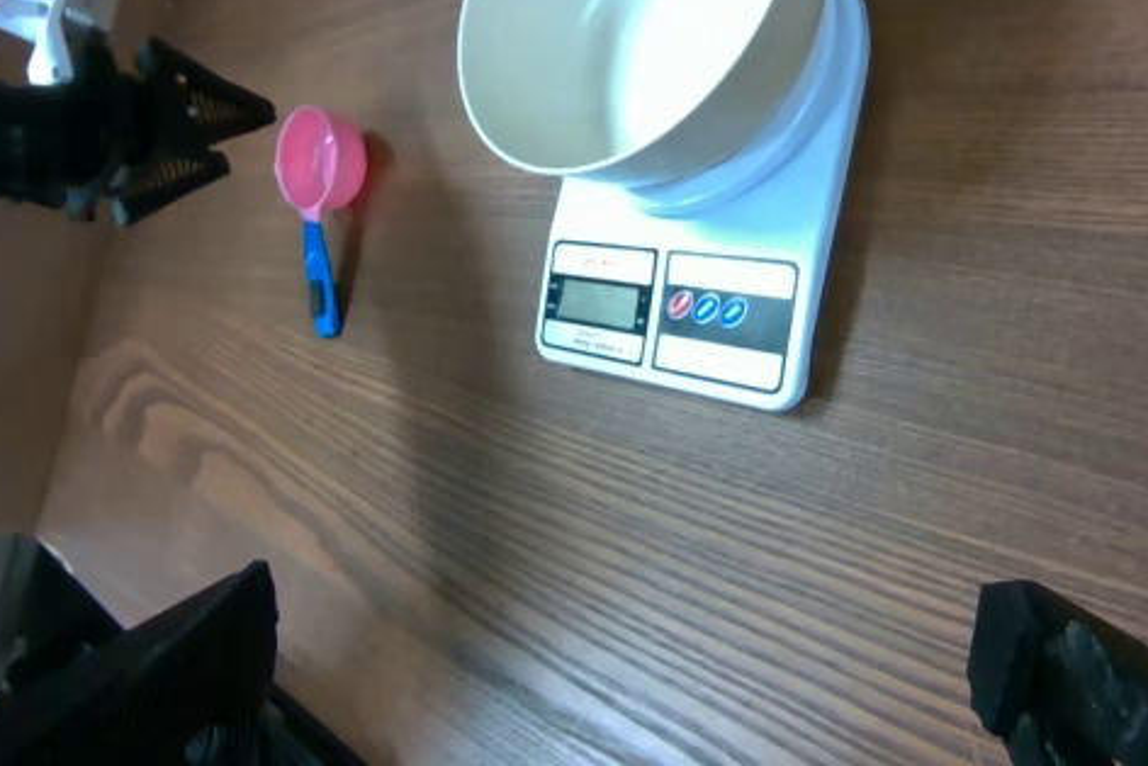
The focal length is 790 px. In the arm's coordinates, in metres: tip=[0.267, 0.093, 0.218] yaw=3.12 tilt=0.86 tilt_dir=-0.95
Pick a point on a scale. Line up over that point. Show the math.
Scale: at (684, 271)
Spot straight below the gripper: (1010, 543)
Offset right in the image ≈ -0.124 m
Offset up in the image ≈ 0.116 m
Image right, in the arm's axes = (cos(yaw), sin(yaw)) = (cos(3.12), sin(3.12)) = (-1.000, 0.022)
Image up, in the arm's axes = (-sin(yaw), cos(yaw)) = (-0.022, -1.000)
Move = offset right × image right + offset up × image up = -0.124 × (-1.000, 0.022) + 0.116 × (-0.022, -1.000) = (0.121, -0.119) m
New position = tip + move = (0.267, 0.093) + (0.121, -0.119) = (0.388, -0.026) m
Distance to move = √(0.121² + (-0.119)²) = 0.170 m
Lined up before moving (within 0.02 m)? 0.170 ≥ 0.02, so no
